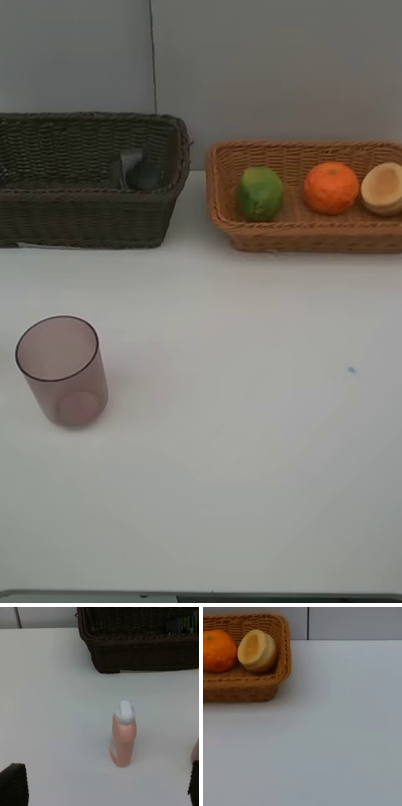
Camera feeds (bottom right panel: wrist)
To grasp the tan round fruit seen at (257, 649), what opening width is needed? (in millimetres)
70
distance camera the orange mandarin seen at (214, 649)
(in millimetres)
547
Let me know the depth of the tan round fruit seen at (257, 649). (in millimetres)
548
